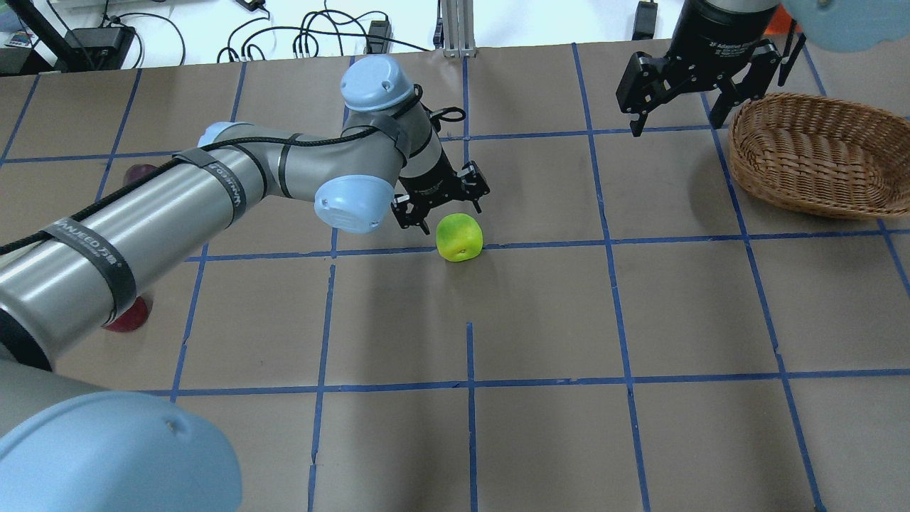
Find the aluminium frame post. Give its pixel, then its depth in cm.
(458, 15), 96.7 cm
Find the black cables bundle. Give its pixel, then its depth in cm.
(304, 35), 118.9 cm
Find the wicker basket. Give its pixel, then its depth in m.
(827, 157), 0.901 m
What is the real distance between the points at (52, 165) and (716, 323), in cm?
129.9
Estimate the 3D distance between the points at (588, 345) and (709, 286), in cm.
23.4
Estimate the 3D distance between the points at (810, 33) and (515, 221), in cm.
62.0
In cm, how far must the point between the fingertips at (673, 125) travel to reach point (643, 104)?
7.3
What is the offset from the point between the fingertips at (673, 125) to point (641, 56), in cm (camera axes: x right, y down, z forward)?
-6.9, -4.6, -8.6
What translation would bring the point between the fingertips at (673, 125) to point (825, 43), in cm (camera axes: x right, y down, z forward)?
-3.3, 2.5, -28.3
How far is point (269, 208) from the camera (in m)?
0.941
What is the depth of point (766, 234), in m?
0.865
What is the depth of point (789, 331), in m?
0.795
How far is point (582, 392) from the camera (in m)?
0.772
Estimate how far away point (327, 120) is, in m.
1.027
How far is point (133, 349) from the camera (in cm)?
83.8
